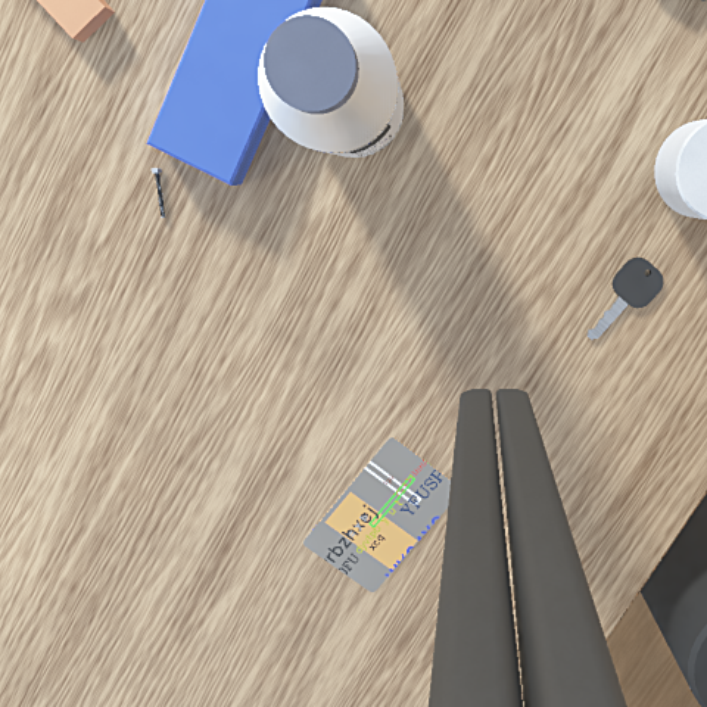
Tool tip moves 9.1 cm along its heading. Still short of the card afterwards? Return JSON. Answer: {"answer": true}
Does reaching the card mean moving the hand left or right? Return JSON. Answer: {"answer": "left"}
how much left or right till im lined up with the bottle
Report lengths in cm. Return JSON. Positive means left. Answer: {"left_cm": 5}
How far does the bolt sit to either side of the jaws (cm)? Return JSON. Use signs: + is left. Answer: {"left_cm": 16}
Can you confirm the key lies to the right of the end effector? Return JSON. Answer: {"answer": true}
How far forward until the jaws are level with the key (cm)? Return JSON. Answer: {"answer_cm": 25}
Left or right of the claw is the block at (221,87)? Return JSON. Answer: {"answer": "left"}
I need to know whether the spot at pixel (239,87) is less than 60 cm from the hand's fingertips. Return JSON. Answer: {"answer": true}
